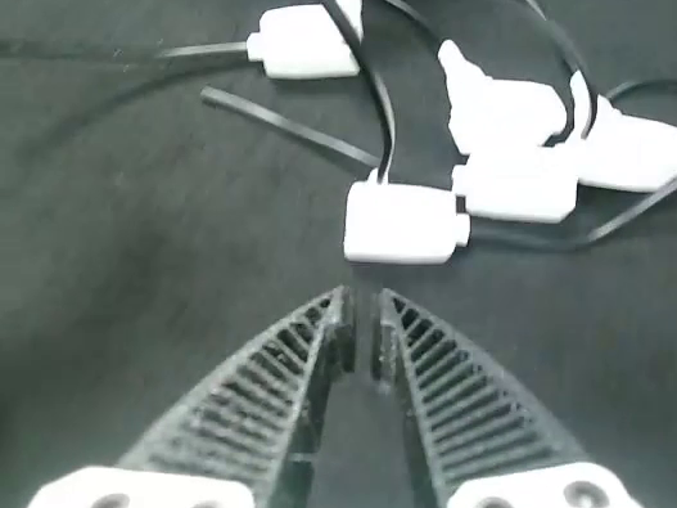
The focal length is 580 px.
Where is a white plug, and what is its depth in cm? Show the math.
Position in the image: (495, 113)
Opposite edges: (450, 98), (551, 86)
Size in pixels = √((551 - 450)² + (98 - 86)²) = 102 px
Real size ≈ 4.9 cm
Distance from the camera = focal length × real size / size in pixels = 580 × 4.9 / 102 = 27.9 cm
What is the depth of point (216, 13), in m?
0.30
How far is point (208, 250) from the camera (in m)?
0.27
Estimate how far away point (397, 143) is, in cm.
28.7
